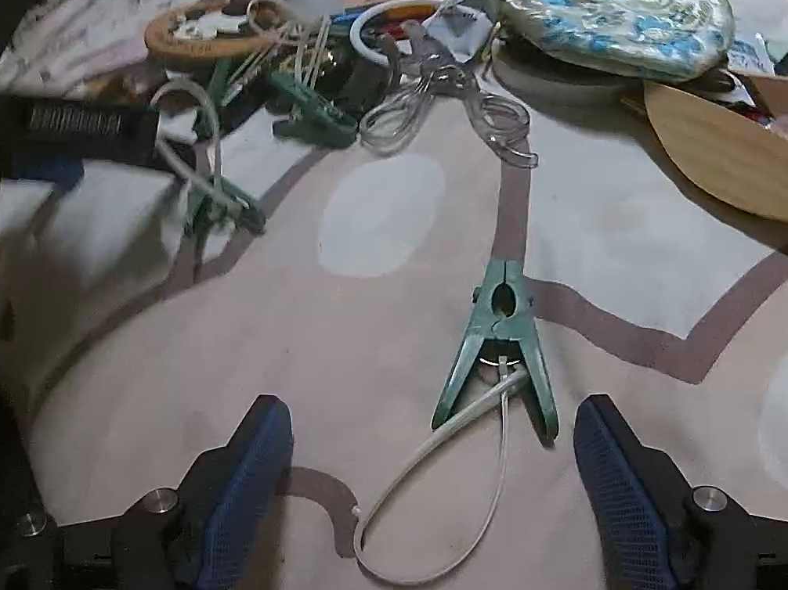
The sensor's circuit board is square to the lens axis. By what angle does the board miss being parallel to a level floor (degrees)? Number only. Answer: 39
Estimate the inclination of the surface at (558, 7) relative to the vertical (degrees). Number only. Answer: 83
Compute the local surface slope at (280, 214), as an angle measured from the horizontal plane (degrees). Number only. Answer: 0
